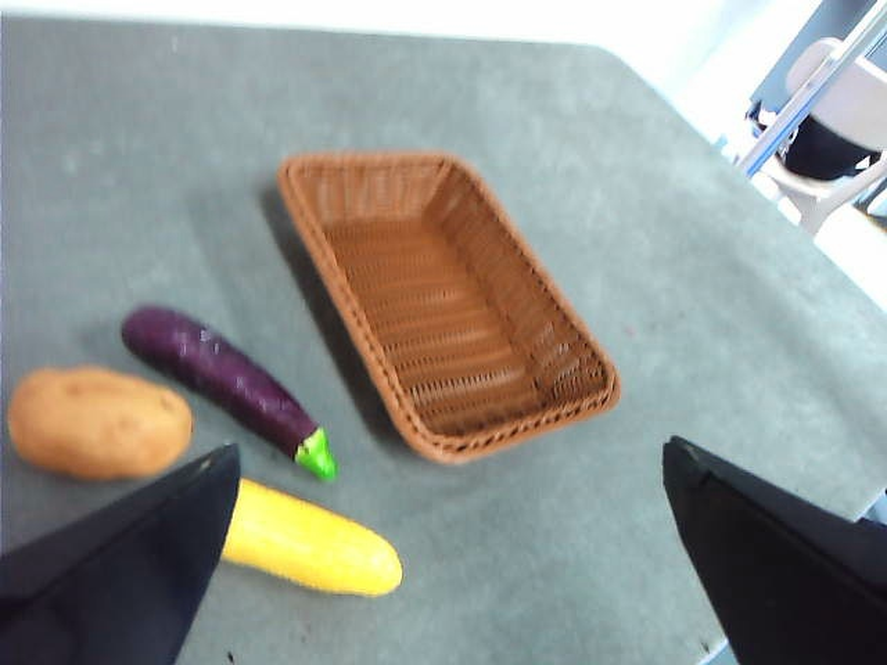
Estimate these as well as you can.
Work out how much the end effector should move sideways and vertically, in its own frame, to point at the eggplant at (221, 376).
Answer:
To center the eggplant at (221, 376) on the tool axis, the gripper moves 14.8 centimetres to the left and 9.4 centimetres down.
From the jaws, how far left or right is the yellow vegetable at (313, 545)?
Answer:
7.8 centimetres to the left to line up with the yellow vegetable at (313, 545).
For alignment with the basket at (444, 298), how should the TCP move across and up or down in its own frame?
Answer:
In the gripper's frame, pointing the fingers straight at the basket at (444, 298) calls for a shift of 0.9 centimetres to the left and 9.6 centimetres down.
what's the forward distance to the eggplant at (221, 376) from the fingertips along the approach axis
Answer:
Approx. 25.1 centimetres.
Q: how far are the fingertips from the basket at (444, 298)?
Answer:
approx 43.4 centimetres
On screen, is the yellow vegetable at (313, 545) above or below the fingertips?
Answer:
The yellow vegetable at (313, 545) appears below the fingertips in the frame.
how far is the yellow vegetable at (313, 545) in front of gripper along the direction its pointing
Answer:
17.2 centimetres or so.
